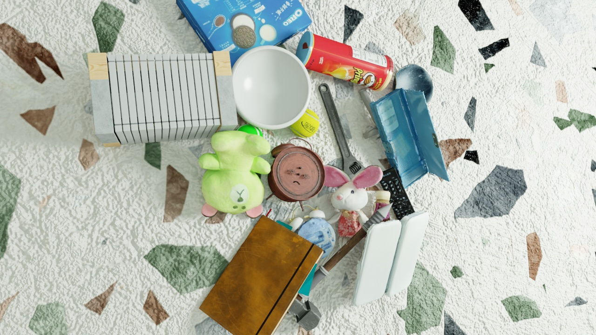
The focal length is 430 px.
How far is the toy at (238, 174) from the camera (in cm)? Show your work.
Edges: (234, 130), (234, 214)
Actual span parallel to the image plane ≈ 17.0 cm
Span in the image = 214 − 130 = 84 px
Depth = focal length × actual span ÷ span in the image = 430 × 17.0 ÷ 84 = 87.0 cm
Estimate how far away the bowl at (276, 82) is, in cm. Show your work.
Edges: (271, 45), (271, 130)
Actual span parallel to the image plane ≈ 18.2 cm
Span in the image = 130 − 45 = 85 px
Depth = focal length × actual span ÷ span in the image = 430 × 18.2 ÷ 85 = 92.1 cm
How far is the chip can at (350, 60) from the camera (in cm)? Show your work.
Edges: (296, 47), (391, 77)
Actual span parallel to the image plane ≈ 22.7 cm
Span in the image = √((391 − 296)² + (77 − 47)²) = 100 px
Depth = focal length × actual span ÷ span in the image = 430 × 22.7 ÷ 100 = 97.6 cm
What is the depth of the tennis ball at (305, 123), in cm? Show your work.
Edges: (316, 114), (296, 135)
Actual span parallel to the image plane ≈ 6.5 cm
Span in the image = √((316 − 296)² + (135 − 114)²) = 29 px
Depth = focal length × actual span ÷ span in the image = 430 × 6.5 ÷ 29 = 96.4 cm
